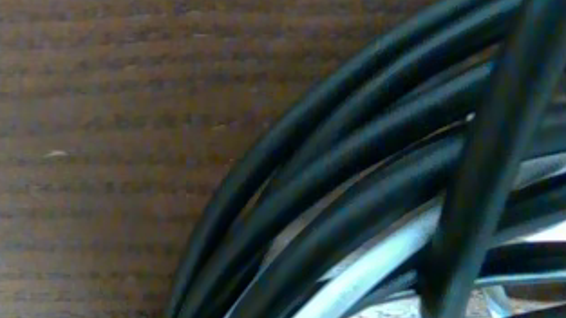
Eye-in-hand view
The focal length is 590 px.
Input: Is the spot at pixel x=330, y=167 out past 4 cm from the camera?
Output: yes
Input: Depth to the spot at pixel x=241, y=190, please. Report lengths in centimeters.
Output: 8.2 cm
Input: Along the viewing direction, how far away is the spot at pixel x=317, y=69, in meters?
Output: 0.085 m
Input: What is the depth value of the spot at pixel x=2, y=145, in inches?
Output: 3.2 in
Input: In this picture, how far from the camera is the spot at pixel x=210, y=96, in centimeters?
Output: 8.3 cm
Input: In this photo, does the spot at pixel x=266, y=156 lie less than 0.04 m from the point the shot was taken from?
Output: no
